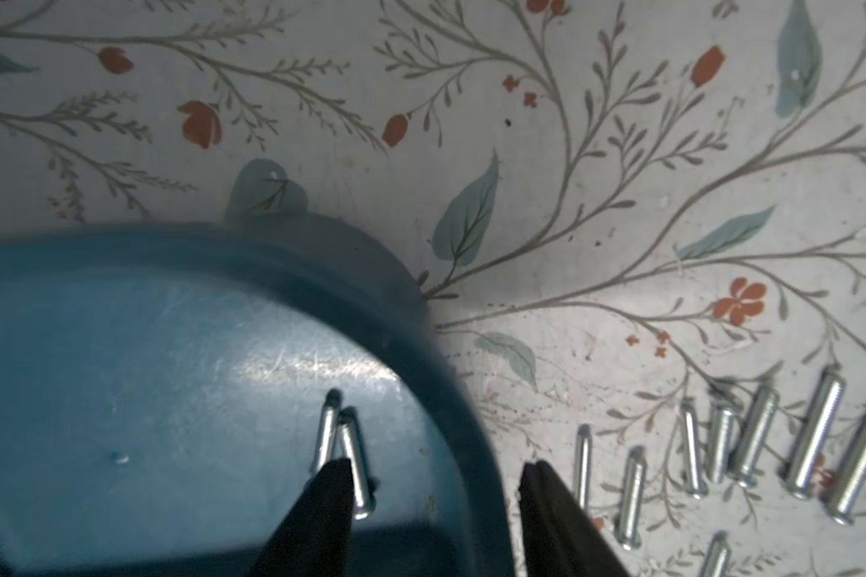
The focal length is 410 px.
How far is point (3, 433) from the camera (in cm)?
13.3
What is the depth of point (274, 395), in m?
0.131
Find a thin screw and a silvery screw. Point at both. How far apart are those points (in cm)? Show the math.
Thin screw: pixel (811, 437), depth ≈ 14.0 cm
Silvery screw: pixel (751, 442), depth ≈ 13.8 cm
Difference in the image plane ≈ 2.2 cm
Depth difference = 14.0 − 13.8 = 0.2 cm
Total distance = √(difference in the image plane² + depth difference²) = √(2.2² + 0.2²) = 2.2 cm
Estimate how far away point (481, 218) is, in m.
0.120
